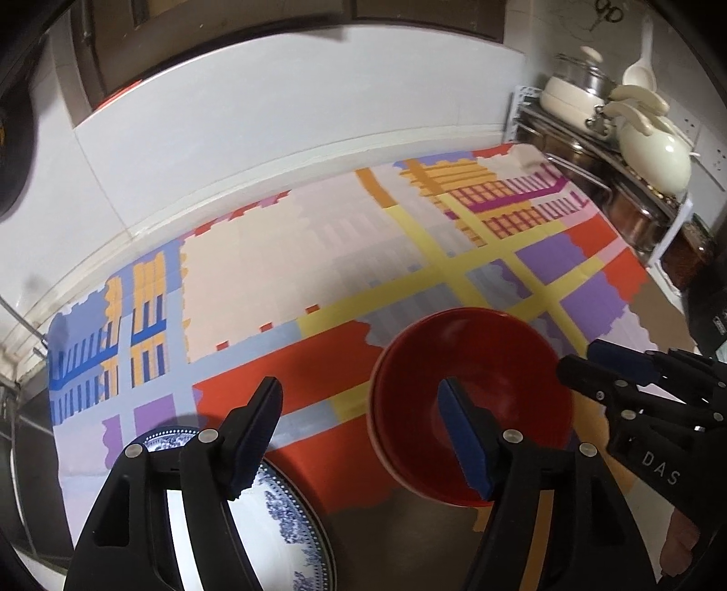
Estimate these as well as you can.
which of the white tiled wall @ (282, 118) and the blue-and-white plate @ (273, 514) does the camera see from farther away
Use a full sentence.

Looking at the white tiled wall @ (282, 118) and the blue-and-white plate @ (273, 514), the one further back is the white tiled wall.

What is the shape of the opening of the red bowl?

The opening of the red bowl is round.

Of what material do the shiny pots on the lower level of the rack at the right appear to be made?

The pots appear to be made of metal.

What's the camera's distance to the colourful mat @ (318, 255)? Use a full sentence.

Seen from the camera, the colourful mat @ (318, 255) lies at a depth of 303 mm.

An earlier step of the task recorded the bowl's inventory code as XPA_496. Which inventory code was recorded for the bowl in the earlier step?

XPA_496

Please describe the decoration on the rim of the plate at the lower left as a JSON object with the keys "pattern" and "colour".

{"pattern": "floral", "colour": "blue"}

